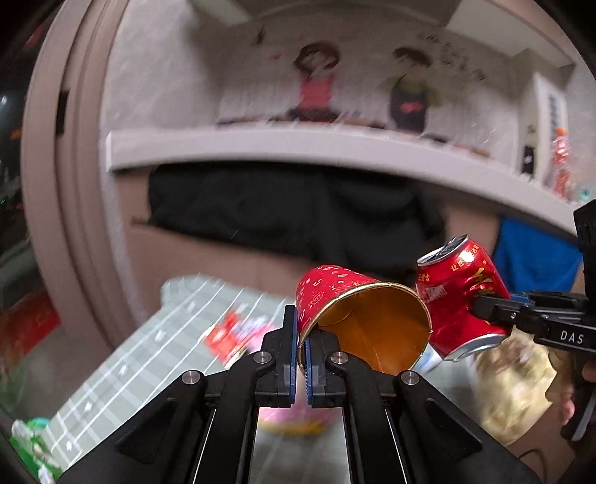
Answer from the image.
The direct distance between the checked table mat at (123, 357) and the point at (295, 226) works out to 38 centimetres.
A straight line from the shelf at (298, 147) to the cardboard box at (209, 253) would be 31 centimetres long.
Of the checked table mat at (123, 357) and the cardboard box at (209, 253), the lower depth value goes to the checked table mat.
Along the camera's viewing axis, the shelf at (298, 147) is 33 centimetres out.
Checking the point at (188, 243) against the point at (448, 163), the one with less depth is the point at (448, 163).
The point at (448, 163) and the point at (155, 183) are 60 centimetres apart.
The point at (155, 183) sits 46 centimetres from the camera.
